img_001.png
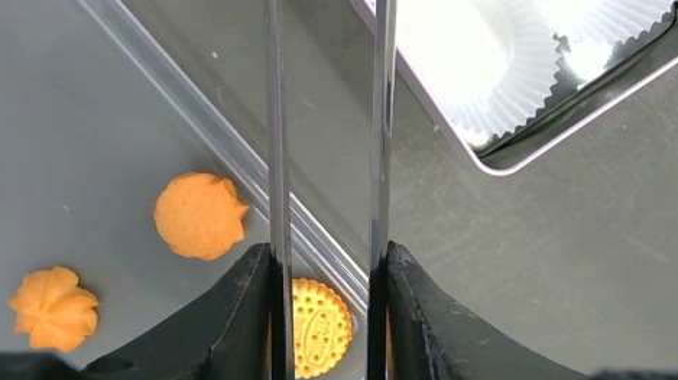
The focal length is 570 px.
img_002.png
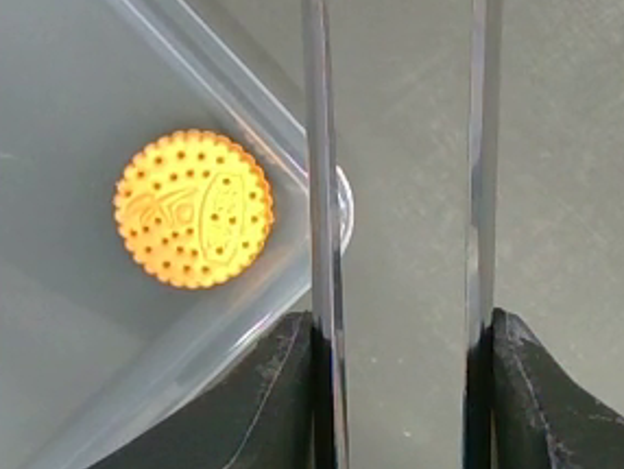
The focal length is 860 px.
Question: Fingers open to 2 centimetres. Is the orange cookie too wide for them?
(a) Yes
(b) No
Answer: (a) Yes

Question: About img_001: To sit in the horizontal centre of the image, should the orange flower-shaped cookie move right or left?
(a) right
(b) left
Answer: (a) right

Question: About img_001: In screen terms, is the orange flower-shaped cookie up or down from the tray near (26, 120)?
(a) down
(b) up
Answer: (a) down

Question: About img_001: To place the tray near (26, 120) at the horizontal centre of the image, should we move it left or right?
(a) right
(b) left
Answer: (a) right

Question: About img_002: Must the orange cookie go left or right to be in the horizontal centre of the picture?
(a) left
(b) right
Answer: (b) right

